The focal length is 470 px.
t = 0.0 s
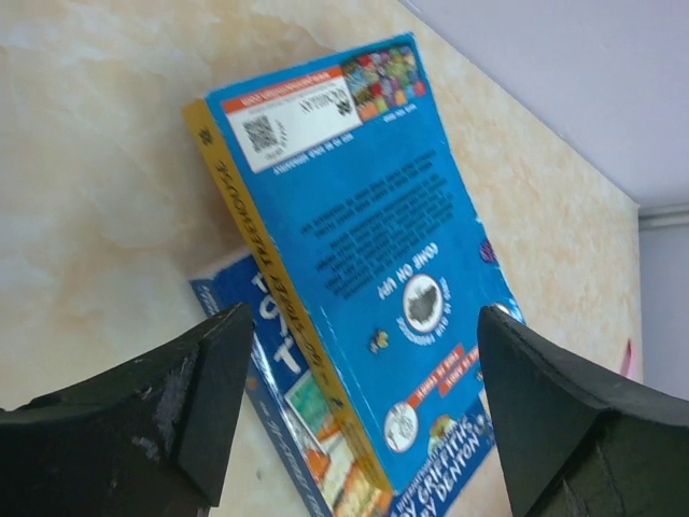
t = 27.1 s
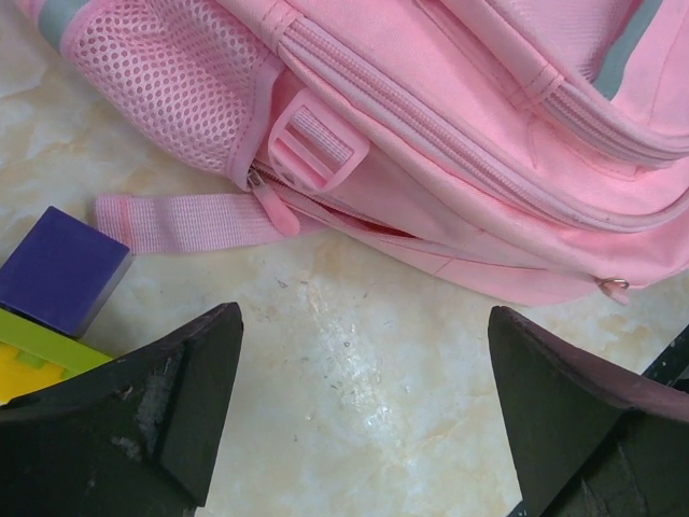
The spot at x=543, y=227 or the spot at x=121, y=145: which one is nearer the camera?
the spot at x=543, y=227
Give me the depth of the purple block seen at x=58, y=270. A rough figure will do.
~0.17 m
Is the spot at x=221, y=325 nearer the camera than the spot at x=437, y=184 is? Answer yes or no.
yes
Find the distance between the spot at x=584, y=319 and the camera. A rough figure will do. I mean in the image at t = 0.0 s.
~0.52 m
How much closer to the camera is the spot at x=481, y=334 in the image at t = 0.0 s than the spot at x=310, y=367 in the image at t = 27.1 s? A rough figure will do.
0.09 m
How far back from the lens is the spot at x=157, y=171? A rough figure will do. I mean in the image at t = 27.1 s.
~0.22 m
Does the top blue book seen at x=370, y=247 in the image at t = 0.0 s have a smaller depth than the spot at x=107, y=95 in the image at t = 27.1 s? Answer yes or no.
no
